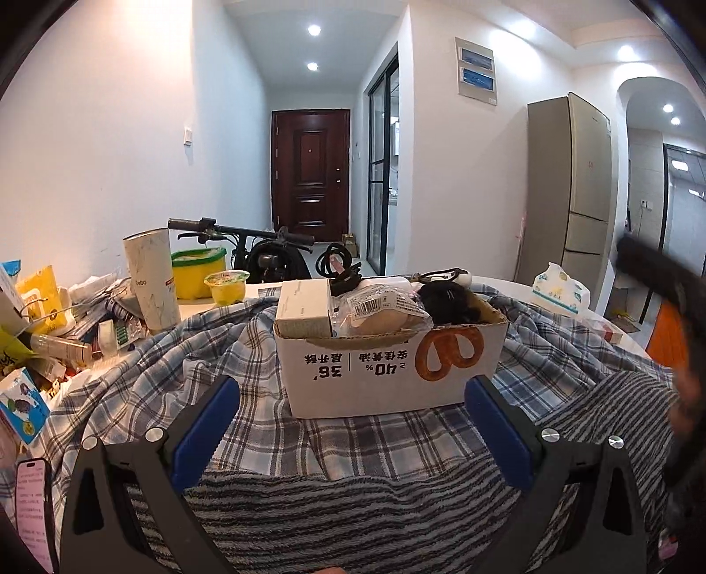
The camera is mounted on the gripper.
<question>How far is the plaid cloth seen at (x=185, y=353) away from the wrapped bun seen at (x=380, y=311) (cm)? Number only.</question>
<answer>24.9</answer>
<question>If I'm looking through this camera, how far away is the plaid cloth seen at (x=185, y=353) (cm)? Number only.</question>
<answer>29.0</answer>
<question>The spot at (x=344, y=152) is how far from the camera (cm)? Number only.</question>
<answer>370.6</answer>
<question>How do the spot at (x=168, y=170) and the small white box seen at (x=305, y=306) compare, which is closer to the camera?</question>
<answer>small white box seen at (x=305, y=306)</answer>
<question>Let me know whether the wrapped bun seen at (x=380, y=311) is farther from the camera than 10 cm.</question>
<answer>Yes</answer>
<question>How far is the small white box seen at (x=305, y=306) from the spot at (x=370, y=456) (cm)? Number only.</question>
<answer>14.0</answer>
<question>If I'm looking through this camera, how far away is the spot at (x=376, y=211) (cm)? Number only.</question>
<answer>286.3</answer>
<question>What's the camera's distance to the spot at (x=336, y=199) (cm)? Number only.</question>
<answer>399.5</answer>
